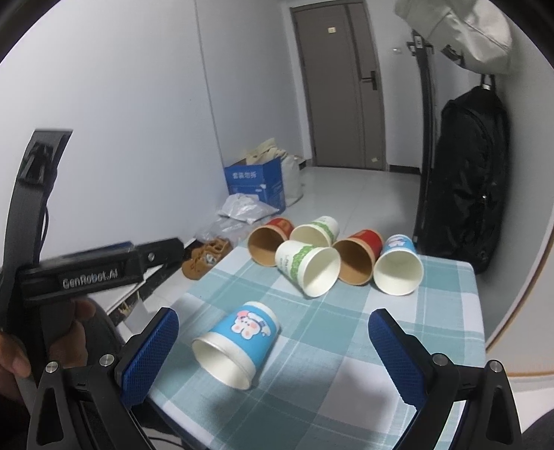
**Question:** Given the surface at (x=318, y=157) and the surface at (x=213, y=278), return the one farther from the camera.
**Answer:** The surface at (x=318, y=157) is the more distant one.

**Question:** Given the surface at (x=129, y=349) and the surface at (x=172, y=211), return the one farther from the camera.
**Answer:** The surface at (x=172, y=211) is the more distant one.

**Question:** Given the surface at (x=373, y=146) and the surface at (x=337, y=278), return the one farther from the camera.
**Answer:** The surface at (x=373, y=146) is the more distant one.

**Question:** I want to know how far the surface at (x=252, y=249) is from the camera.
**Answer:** I'd estimate 0.388 m.

